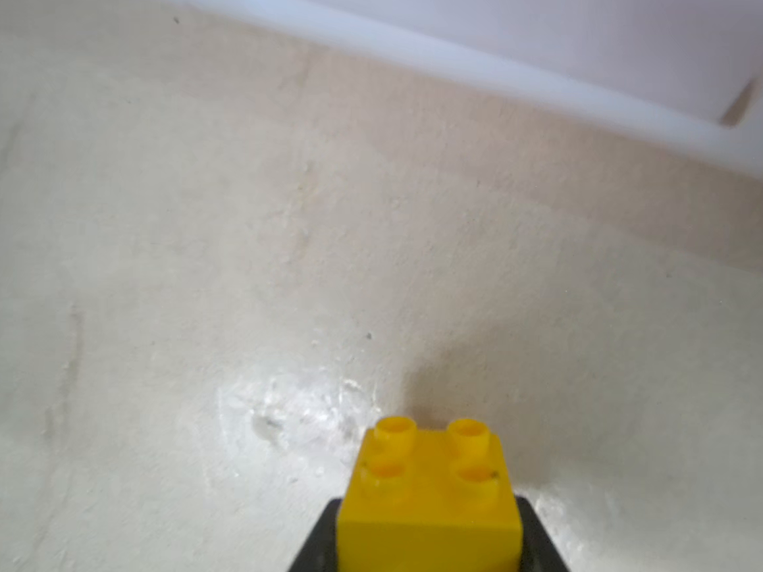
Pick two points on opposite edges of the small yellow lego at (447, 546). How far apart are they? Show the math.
Actual size ≈ 3.0 cm
Edge pixels: (337, 546), (521, 546)
Size in the image = 521 − 337 = 184 px
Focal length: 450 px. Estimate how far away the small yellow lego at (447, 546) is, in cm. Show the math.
Depth = focal length × actual size / size in the image = 450 × 3.0 / 184 = 7.3 cm
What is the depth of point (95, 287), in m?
0.131
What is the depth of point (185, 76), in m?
0.122
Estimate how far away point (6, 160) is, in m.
0.130
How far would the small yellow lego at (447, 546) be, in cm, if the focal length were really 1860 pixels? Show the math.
Depth = focal length × actual size / size in the image = 1860 × 3.0 / 184 = 30.3 cm
